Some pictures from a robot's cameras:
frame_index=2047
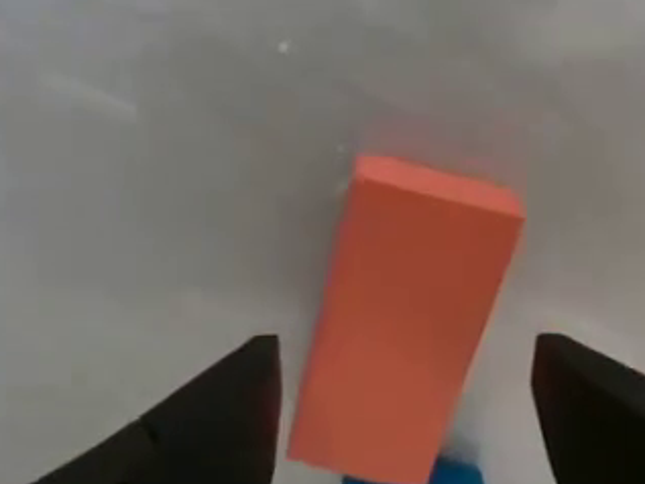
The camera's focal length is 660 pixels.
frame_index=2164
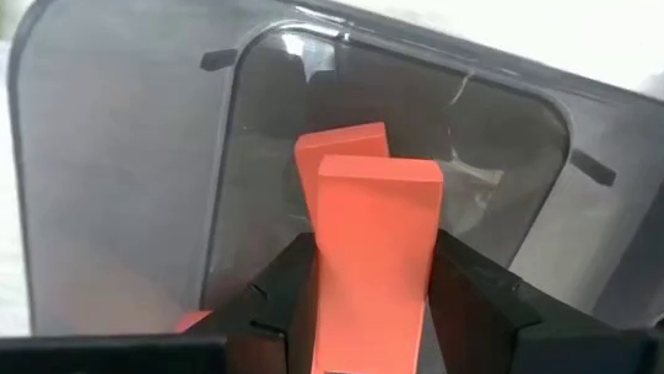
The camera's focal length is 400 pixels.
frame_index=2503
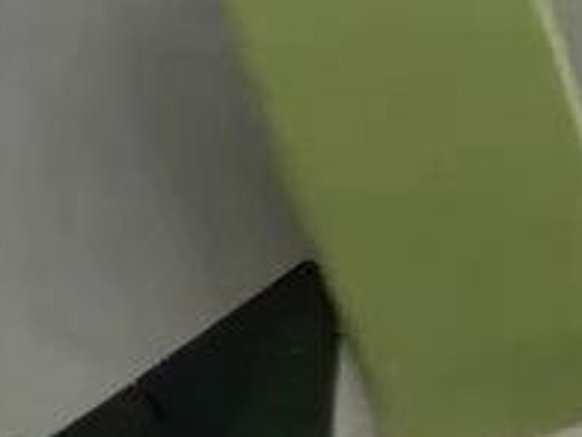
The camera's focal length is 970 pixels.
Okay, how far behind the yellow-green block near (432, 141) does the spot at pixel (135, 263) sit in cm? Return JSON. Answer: {"answer_cm": 2.4}
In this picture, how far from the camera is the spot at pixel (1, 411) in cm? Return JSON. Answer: {"answer_cm": 12.4}
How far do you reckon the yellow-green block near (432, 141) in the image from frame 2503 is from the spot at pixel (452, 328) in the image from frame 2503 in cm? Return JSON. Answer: {"answer_cm": 1.9}
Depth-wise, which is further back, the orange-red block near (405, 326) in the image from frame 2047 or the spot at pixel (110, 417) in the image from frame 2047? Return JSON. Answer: {"answer": "spot at pixel (110, 417) in the image from frame 2047"}
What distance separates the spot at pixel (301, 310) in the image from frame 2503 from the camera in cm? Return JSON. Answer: {"answer_cm": 9.2}
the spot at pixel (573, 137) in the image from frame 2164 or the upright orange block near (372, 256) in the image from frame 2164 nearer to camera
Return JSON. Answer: {"answer": "upright orange block near (372, 256) in the image from frame 2164"}
